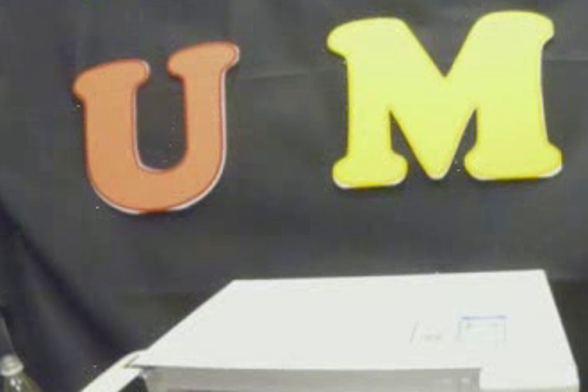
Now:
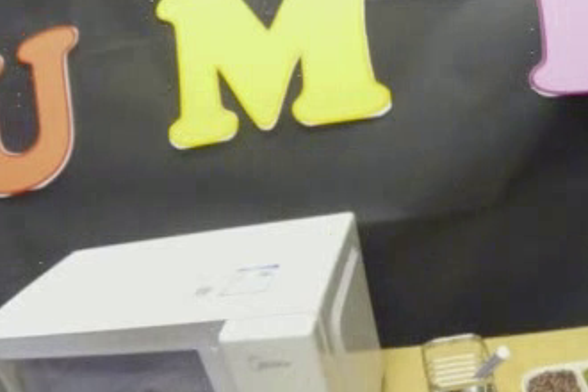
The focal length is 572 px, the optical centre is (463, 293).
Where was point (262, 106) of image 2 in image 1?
[434, 153]
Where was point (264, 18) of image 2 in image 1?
[441, 64]
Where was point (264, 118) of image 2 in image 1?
[435, 166]
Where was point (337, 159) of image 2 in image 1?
[505, 214]
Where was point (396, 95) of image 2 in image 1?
[567, 157]
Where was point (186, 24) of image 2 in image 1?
[358, 59]
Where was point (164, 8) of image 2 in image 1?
[336, 39]
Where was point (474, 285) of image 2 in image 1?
out of view
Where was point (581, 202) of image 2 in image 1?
out of view
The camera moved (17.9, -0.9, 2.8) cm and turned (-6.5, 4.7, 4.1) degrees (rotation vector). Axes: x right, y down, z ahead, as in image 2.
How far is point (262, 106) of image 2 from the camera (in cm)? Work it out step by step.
In image 1: (434, 153)
Lens distortion: too large to triangulate
Estimated depth ≈ 82.3 cm
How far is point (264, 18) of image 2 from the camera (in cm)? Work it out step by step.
In image 1: (441, 64)
Lens distortion: too large to triangulate
Estimated depth ≈ 76.6 cm
